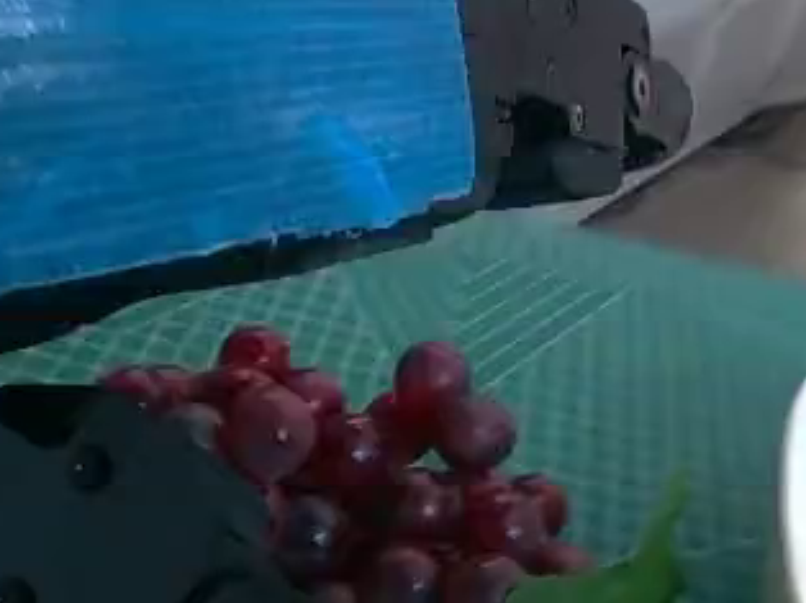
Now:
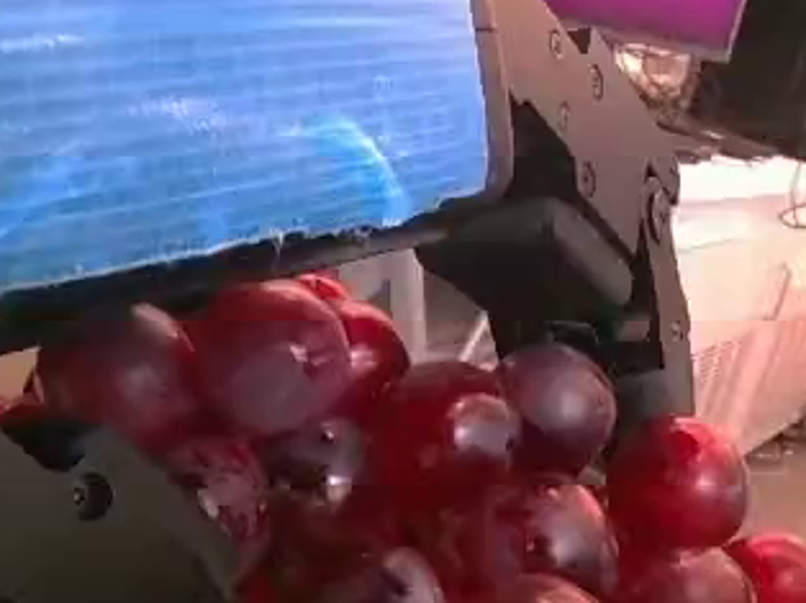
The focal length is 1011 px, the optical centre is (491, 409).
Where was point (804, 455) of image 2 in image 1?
[750, 154]
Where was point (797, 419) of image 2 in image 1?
[745, 117]
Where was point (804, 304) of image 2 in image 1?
out of view
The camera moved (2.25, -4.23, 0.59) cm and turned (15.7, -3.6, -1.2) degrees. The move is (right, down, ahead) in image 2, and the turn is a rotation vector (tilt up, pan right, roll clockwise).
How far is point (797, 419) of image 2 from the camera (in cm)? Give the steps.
In image 1: (745, 117)
Lens distortion: small
Without the rotation = (745, 117) rotated by (-15.7, 3.6, 1.2) degrees = (806, 405)
Shift in y = 405 − 419 = -14 px
Pixels from centre = 405 − 409 = -4 px
Depth = (focal length × move down − pixels from centre × move ahead) / shift = (1011 × (-4.23) − (-4) × 0.59) / (-14) = (-4276.53 − (-2.36)) / (-14) = -4274.17 / (-14) = 305.3 cm
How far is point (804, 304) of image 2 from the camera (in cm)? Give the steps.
In image 1: out of view, so can't triangulate
Depth by eye ≈ 252.4 cm
